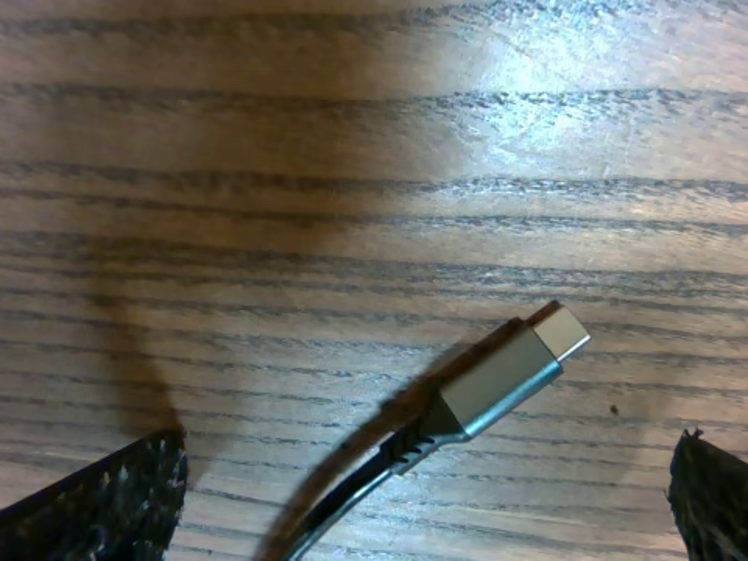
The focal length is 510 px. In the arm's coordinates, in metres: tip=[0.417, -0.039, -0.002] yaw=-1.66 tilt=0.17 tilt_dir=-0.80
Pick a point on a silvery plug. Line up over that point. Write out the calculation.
Silvery plug: at (510, 376)
Spot straight below the gripper: (427, 450)
Offset right in the image ≈ 0.016 m
Offset up in the image ≈ 0.015 m
Image right, in the arm's axes = (cos(yaw), sin(yaw)) = (cos(-1.66), sin(-1.66)) = (-0.089, -0.996)
Image up, in the arm's axes = (-sin(yaw), cos(yaw)) = (0.996, -0.089)
Move = offset right · image right + offset up · image up = 0.016 · (-0.089, -0.996) + 0.015 · (0.996, -0.089) = (0.014, -0.017) m
New position = tip + move = (0.417, -0.039) + (0.014, -0.017) = (0.431, -0.056) m
Length of the move = √(0.014² + (-0.017)²) = 0.022 m
Already lined up (within 0.02 m)? 0.022 ≥ 0.02, so no
